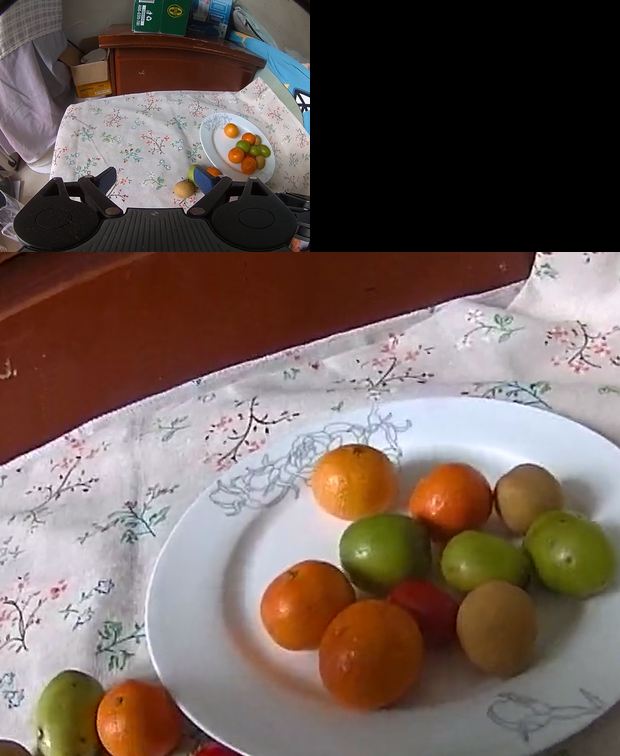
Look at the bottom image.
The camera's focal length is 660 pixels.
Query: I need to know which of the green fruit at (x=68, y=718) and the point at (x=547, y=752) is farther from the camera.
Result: green fruit at (x=68, y=718)
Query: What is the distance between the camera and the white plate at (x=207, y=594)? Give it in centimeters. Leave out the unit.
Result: 25.0
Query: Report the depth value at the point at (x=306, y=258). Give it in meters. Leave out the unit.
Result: 0.370
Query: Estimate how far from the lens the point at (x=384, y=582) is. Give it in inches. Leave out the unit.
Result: 8.7
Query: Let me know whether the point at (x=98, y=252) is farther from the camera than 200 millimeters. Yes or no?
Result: yes
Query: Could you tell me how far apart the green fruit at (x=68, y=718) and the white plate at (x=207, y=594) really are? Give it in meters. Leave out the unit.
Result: 0.073
